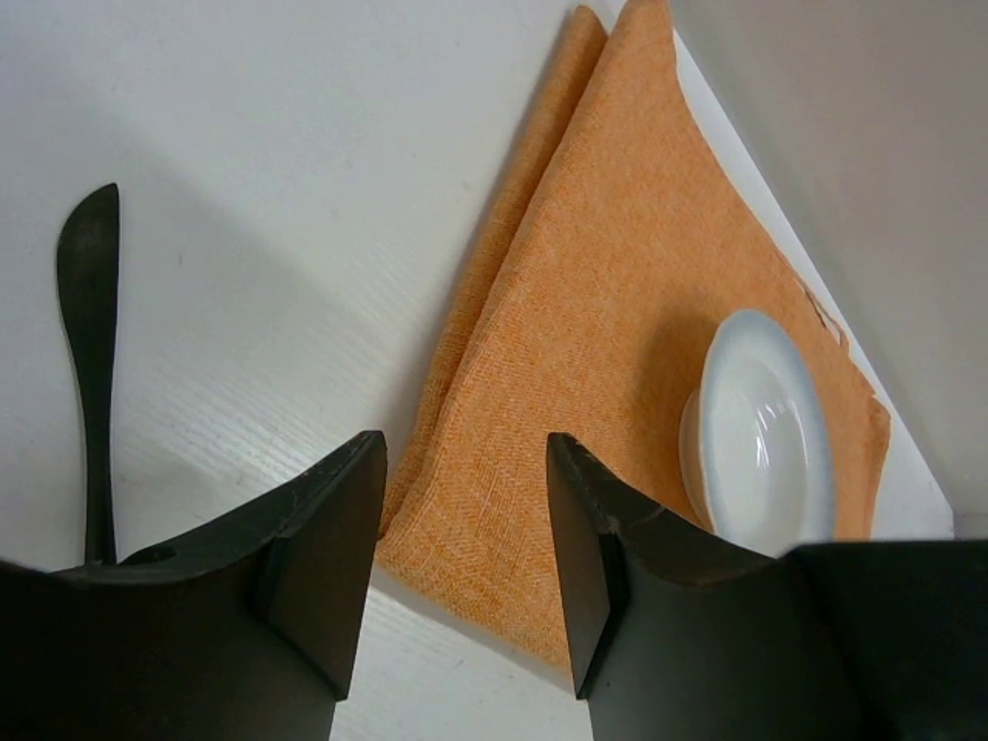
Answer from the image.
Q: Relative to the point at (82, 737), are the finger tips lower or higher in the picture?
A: higher
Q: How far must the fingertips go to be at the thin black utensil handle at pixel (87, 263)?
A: 126 mm
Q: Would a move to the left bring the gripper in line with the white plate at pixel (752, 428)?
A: no
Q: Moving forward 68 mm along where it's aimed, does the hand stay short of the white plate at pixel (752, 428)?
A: yes
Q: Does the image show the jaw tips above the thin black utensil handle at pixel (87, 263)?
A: no
